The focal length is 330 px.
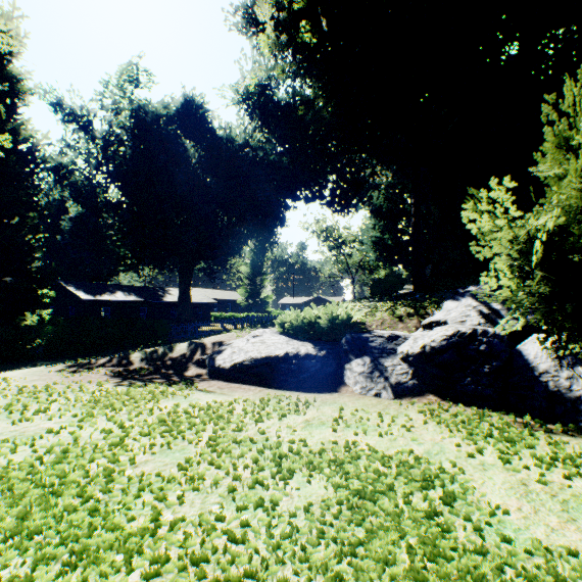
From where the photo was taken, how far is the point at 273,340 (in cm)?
1008

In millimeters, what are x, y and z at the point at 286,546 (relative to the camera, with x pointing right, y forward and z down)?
(-45, 2756, 2239)

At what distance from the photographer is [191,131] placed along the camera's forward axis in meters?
33.9

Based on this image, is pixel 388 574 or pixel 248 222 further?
pixel 248 222

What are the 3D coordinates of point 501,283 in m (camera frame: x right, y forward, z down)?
(2.73, 4.37, -0.09)

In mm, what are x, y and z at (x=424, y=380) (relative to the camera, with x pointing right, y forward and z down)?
(3283, 8125, 2232)

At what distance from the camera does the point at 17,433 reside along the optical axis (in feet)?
16.7

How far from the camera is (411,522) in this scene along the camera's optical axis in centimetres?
317

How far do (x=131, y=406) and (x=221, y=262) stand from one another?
41.5 meters

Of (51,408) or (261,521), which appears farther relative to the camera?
(51,408)

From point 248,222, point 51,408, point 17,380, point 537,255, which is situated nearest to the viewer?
point 537,255

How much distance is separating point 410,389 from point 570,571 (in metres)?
5.39

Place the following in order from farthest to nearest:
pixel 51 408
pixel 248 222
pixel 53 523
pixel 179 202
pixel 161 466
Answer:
pixel 248 222
pixel 179 202
pixel 51 408
pixel 161 466
pixel 53 523

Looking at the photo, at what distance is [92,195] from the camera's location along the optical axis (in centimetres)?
3527

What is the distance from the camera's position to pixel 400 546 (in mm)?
2840

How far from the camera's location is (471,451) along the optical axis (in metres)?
4.94

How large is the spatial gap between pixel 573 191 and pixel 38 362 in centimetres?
2065

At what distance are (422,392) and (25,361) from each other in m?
18.9

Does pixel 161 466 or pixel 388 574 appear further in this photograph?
pixel 161 466

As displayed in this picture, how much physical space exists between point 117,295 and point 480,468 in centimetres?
4321

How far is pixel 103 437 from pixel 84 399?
8.80 feet

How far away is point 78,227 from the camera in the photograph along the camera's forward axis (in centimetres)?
3614

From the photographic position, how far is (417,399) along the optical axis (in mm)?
7667
